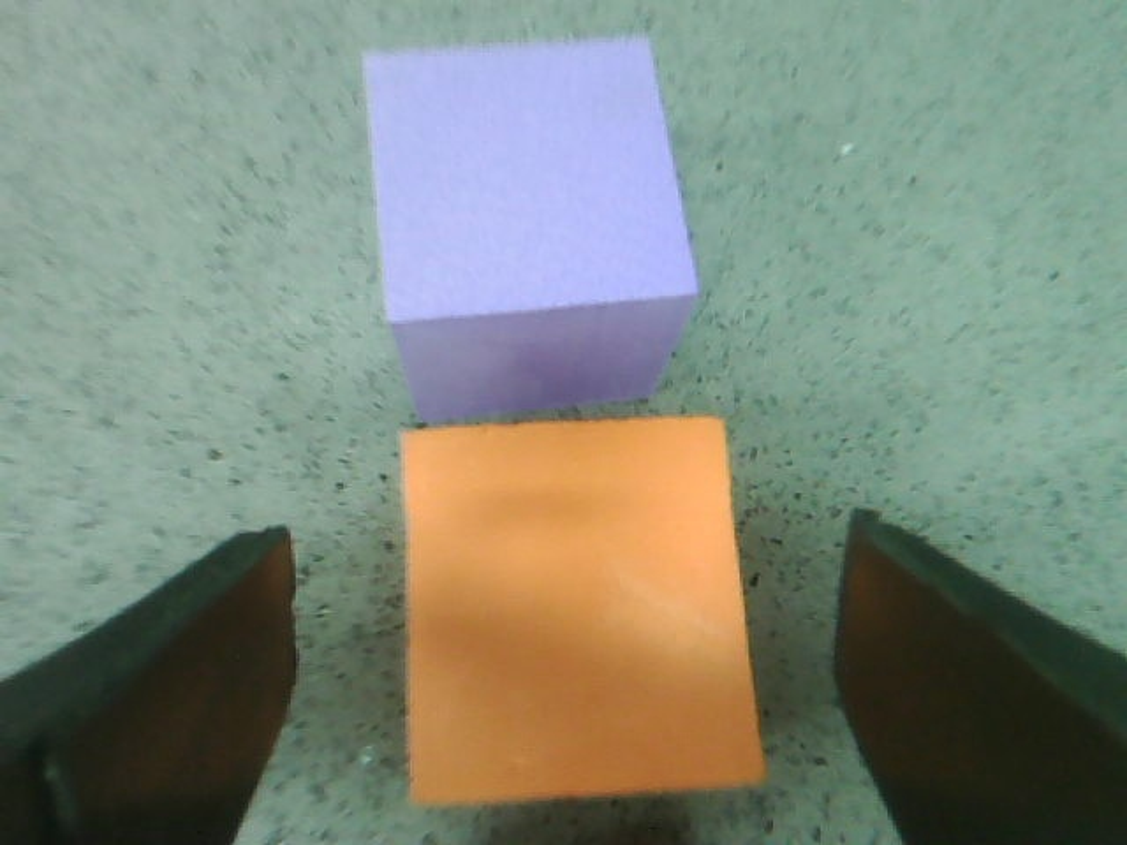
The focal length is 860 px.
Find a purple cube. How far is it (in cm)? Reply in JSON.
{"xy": [523, 219], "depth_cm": 17.0}
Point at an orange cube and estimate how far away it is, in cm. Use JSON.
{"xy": [573, 606], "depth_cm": 14.6}
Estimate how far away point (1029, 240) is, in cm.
24.5
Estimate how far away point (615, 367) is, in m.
0.198
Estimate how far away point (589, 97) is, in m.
0.180
